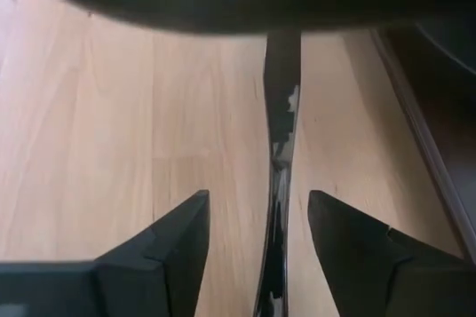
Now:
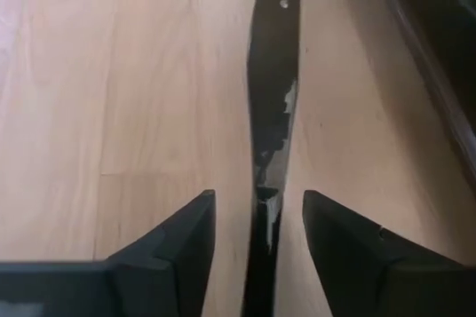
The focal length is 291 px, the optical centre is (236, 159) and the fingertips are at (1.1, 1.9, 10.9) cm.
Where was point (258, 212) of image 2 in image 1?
[274, 180]
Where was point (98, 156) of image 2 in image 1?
[149, 146]
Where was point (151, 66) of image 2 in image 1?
[184, 77]
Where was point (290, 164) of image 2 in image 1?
[294, 152]
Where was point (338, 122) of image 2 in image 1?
[330, 119]
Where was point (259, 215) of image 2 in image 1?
[275, 183]
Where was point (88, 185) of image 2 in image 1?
[144, 166]
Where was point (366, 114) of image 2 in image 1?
[351, 114]
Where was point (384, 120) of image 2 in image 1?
[366, 119]
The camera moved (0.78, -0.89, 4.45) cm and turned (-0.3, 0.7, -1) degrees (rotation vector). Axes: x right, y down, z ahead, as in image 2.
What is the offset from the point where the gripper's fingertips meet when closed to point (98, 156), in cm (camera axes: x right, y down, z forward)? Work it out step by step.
In image 1: (149, 146)
Lens distortion: small
Corrected for the turn = (149, 146) rotated by (0.3, -0.7, 1) degrees = (145, 143)
Parallax in x = 145 − 98 = 47 px
Pixels from centre = 145 − 236 = -91 px
Depth = (focal length × move right − pixels from centre × move ahead) ÷ parallax = (291 × 0.78 − (-91) × 4.45) ÷ 47 = (226.98 − (-404.95)) ÷ 47 = 631.93 ÷ 47 = 13.4 cm
Right of the camera = (x − centre x) × depth ÷ focal length = (98 − 236) × 13.4 ÷ 291 = -6.4 cm
Down from the camera = (y − centre y) × depth ÷ focal length = (156 − 159) × 13.4 ÷ 291 = -0.1 cm
From the fingertips = (right, down, depth) − fingertips = (-6.4, -0.1, 13.4) − (1.1, 1.9, 10.9) = (-7.5, -2.0, 2.5) cm
Is that point where the fingertips would close? no
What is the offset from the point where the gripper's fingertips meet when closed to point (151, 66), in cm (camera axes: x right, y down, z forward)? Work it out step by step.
In image 1: (184, 77)
Lens distortion: small
Corrected for the turn = (184, 77) rotated by (0.3, -0.7, 1) degrees = (182, 74)
Parallax in x = 182 − 151 = 31 px
Pixels from centre = 182 − 236 = -54 px
Depth = (focal length × move right − pixels from centre × move ahead) ÷ parallax = (291 × 0.78 − (-54) × 4.45) ÷ 31 = (226.98 − (-240.3)) ÷ 31 = 467.28 ÷ 31 = 15.1 cm
Right of the camera = (x − centre x) × depth ÷ focal length = (151 − 236) × 15.1 ÷ 291 = -4.4 cm
Down from the camera = (y − centre y) × depth ÷ focal length = (66 − 159) × 15.1 ÷ 291 = -4.8 cm
From the fingertips = (right, down, depth) − fingertips = (-4.4, -4.8, 15.1) − (1.1, 1.9, 10.9) = (-5.5, -6.7, 4.2) cm
Is that point where the fingertips would close? no
